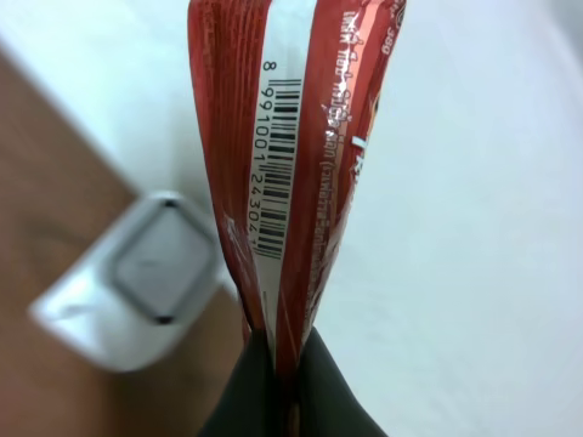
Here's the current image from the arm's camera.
[request] Estimate depth: point [434, 302].
(A) 295.0cm
(B) 35.5cm
(C) 71.9cm
(D) 145.6cm
[reply] B
[request] Estimate the distance between the camera and point [395, 196].
(A) 17.5cm
(B) 30.5cm
(C) 10.1cm
[reply] B
[request] Camera distance of point [6, 23]?
(A) 20.6cm
(B) 31.0cm
(C) 46.7cm
[reply] B
[request] Do you think point [403, 136] or point [375, 214] is closer to the camera?
(A) point [375, 214]
(B) point [403, 136]
[reply] B
[request] Is point [120, 55] less than 40cm away from where the picture was taken?
(A) Yes
(B) No
[reply] A
[request] Would you say point [485, 301] lies more than 17cm from where the camera is?
(A) No
(B) Yes
[reply] B
[request] how far apart point [403, 136] and point [434, 302]
(A) 8.9cm
(B) 16.1cm
[reply] B
